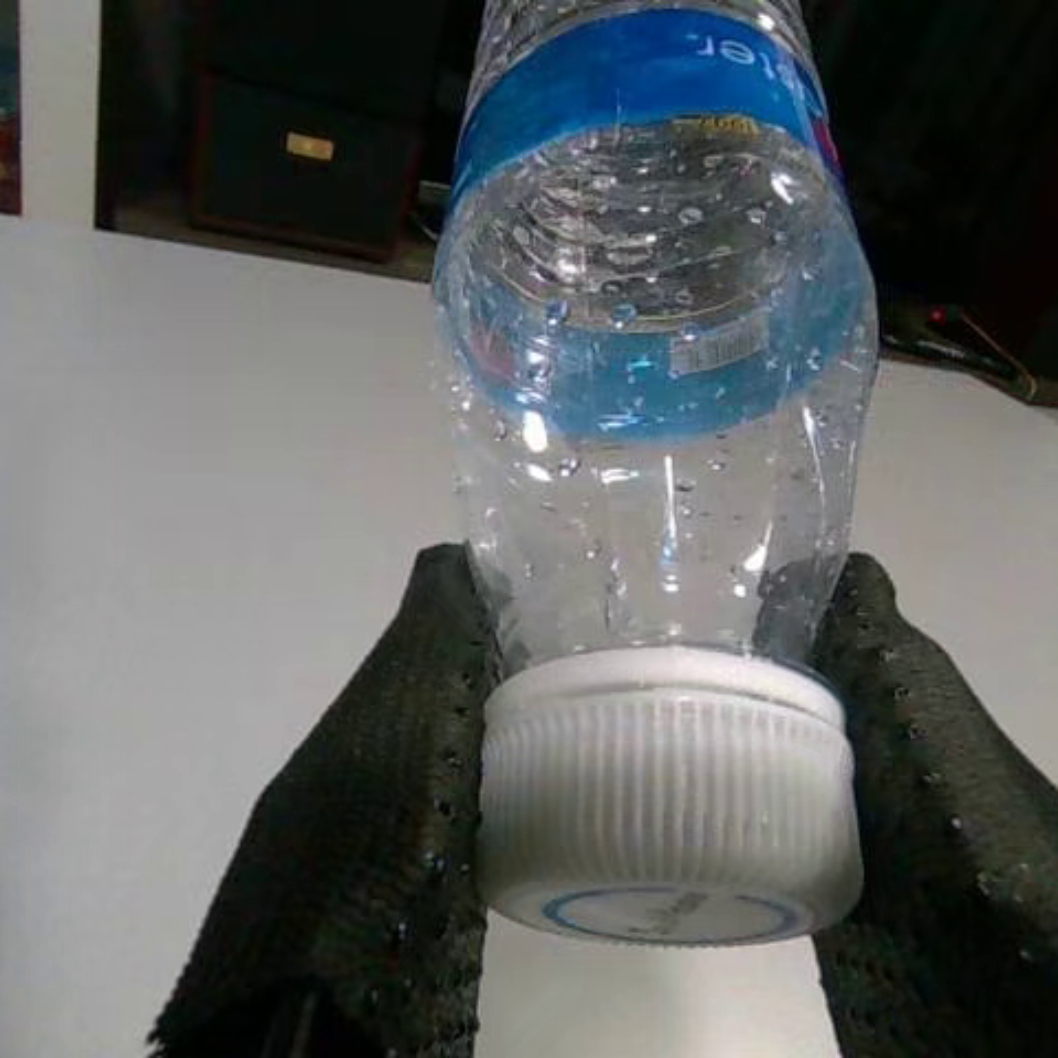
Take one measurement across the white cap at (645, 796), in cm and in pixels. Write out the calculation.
Real span ≈ 2.8 cm
Opposite edges: (481, 796), (854, 796)
Span in pixels = 854 - 481 = 373 px
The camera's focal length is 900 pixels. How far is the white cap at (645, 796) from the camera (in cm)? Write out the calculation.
Distance = focal length * real span / span in pixels = 900 * 2.8 / 373 = 6.8 cm
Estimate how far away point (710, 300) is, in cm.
9.2
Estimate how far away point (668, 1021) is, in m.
0.17
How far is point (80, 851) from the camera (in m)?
0.18
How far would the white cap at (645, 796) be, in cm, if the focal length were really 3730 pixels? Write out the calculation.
Distance = focal length * real span / span in pixels = 3730 * 2.8 / 373 = 28.0 cm
